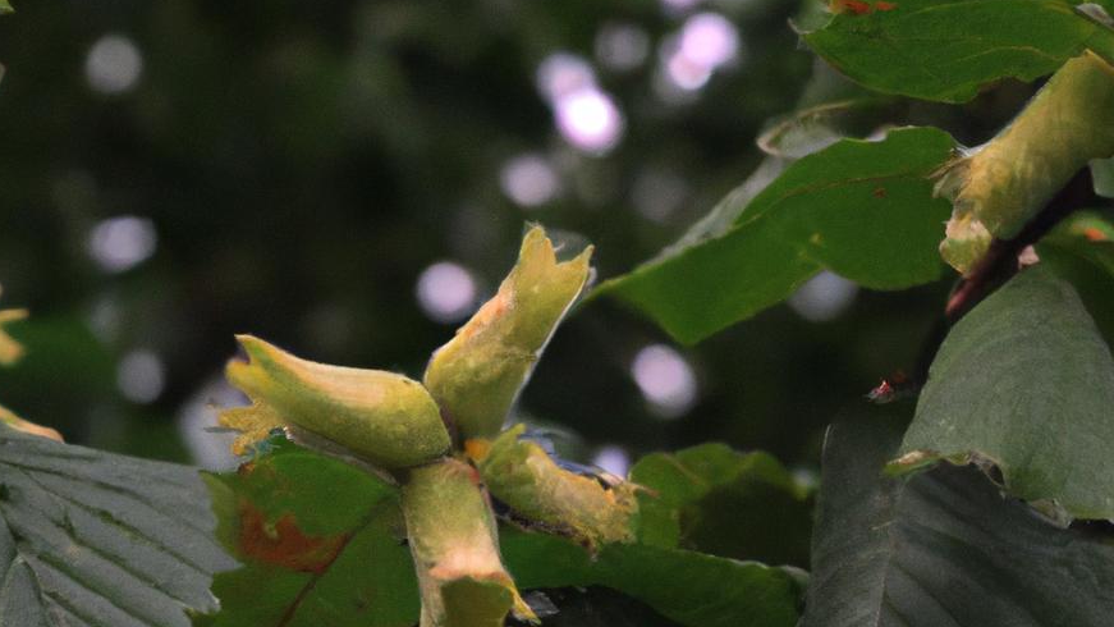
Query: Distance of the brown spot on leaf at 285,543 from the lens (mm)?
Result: ~416 mm.
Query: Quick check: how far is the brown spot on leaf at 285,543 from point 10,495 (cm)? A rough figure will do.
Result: ~4 cm.
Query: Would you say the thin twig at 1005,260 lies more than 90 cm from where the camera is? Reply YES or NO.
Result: NO.
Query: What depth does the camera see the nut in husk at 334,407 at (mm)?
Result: ~397 mm.
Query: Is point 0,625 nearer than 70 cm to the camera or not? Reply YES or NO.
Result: YES.
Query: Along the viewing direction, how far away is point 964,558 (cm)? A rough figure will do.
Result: ~42 cm.
